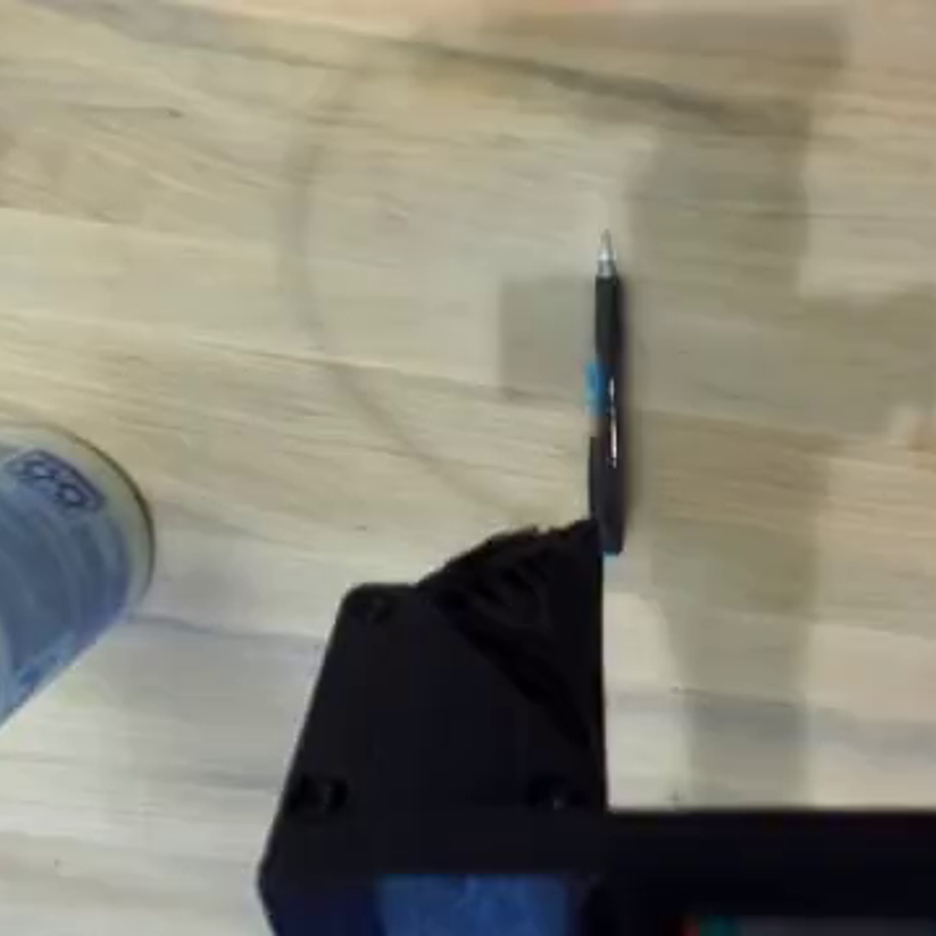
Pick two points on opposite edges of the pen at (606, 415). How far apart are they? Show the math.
Physical size ≈ 14.5 cm
Endpoints: (604, 235), (609, 555)
Apparent size = √((609 - 604)² + (555 - 235)²) = 320 px
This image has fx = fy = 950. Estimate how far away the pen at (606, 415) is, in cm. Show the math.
Distance from the camera = focal length × physical size / apparent size = 950 × 14.5 / 320 = 43.0 cm
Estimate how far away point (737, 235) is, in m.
0.409
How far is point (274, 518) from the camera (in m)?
0.447
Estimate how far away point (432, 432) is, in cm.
43.5
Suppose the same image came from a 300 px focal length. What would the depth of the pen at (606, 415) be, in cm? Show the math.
Distance from the camera = focal length × physical size / apparent size = 300 × 14.5 / 320 = 13.6 cm
